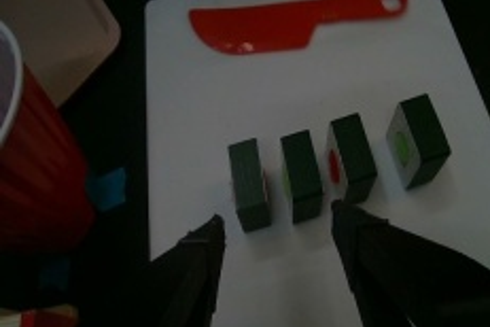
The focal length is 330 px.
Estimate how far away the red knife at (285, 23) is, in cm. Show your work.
True size ~ 16.6 cm
Edge pixels: (198, 34), (404, 10)
Size in pixels = sqrt((404 - 198)**2 + (34 - 10)**2) = 207 px
Depth = focal length * true size / size in pixels = 330 * 16.6 / 207 = 26.5 cm
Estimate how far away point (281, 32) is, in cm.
25.8
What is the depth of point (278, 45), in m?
0.254
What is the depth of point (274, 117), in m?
0.238
